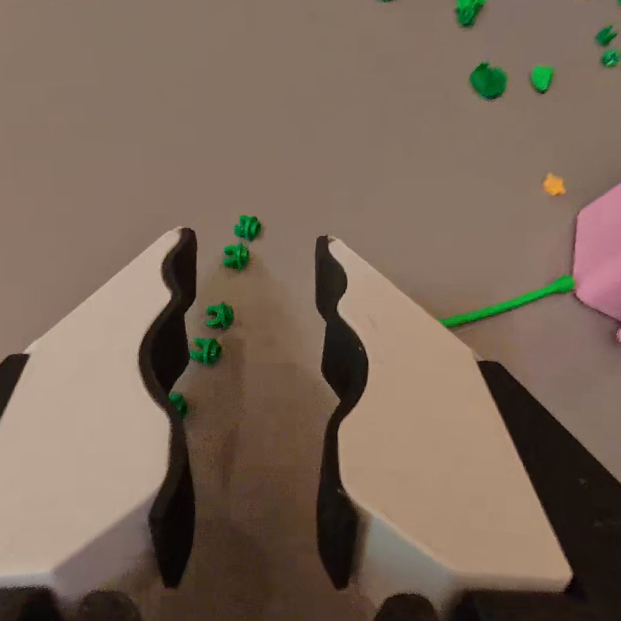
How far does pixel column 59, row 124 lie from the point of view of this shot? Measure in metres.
0.175
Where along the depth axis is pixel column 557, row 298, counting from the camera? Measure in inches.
8.9
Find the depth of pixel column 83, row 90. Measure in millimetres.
183
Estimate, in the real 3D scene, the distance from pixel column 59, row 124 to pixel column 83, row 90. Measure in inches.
0.7
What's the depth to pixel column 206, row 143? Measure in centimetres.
19.3
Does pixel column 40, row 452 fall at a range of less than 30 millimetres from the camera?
Nope
